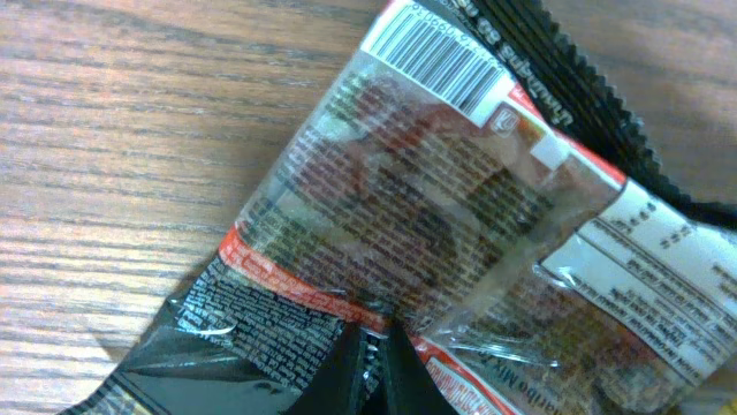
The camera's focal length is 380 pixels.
Of the pair point (408, 354) and point (235, 133), the one farther out is point (235, 133).
Measured point to point, point (235, 133) and point (449, 352) are 8.0 centimetres apart.
The z-distance from the camera to point (303, 286) is 8.7 centimetres.
Point (294, 278) appears at a camera distance of 8.7 centimetres.
